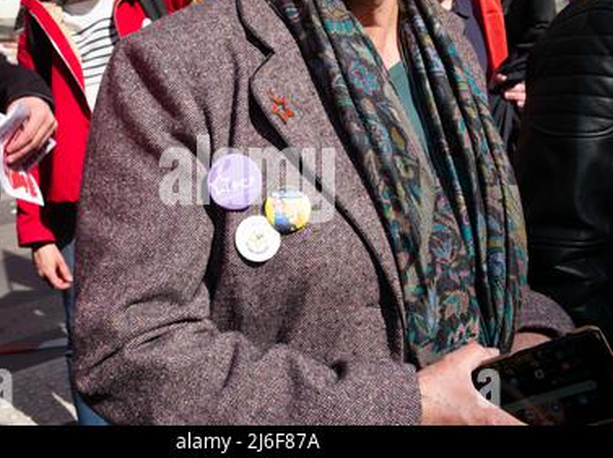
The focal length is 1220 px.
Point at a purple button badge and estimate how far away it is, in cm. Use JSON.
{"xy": [234, 182], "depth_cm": 124.3}
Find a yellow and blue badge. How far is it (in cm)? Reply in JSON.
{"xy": [288, 210], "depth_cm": 124.9}
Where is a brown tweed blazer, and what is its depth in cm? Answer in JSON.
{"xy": [191, 262], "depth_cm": 123.3}
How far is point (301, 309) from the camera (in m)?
1.276
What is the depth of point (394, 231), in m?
1.290
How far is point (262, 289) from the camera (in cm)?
126.9
